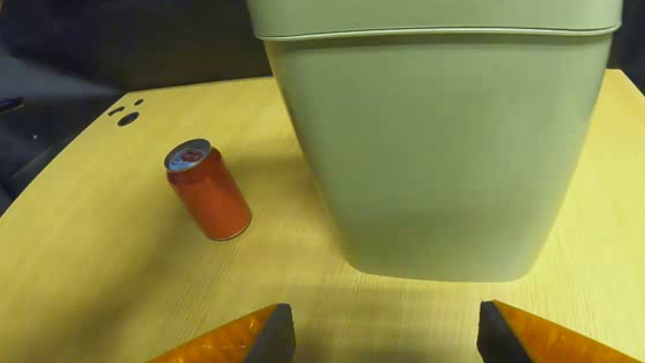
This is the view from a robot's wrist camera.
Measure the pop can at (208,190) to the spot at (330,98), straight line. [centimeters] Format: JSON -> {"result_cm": 21.2}
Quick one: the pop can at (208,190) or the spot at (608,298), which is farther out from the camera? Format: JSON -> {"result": "pop can at (208,190)"}
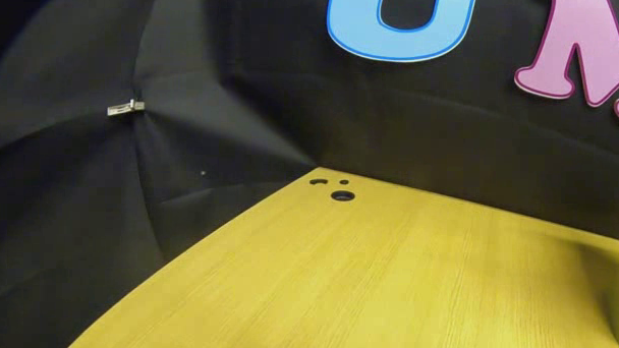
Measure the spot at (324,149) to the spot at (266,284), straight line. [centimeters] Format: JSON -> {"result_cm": 45.0}
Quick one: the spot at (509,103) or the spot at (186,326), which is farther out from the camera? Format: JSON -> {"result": "spot at (509,103)"}
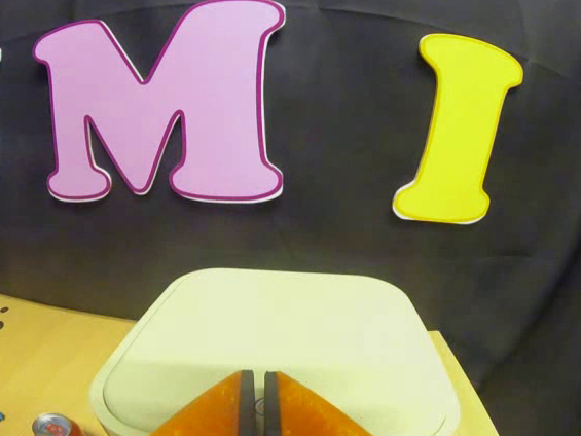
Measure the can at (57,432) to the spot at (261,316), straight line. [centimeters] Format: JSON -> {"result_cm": 28.5}
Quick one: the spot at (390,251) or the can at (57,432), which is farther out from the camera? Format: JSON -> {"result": "spot at (390,251)"}
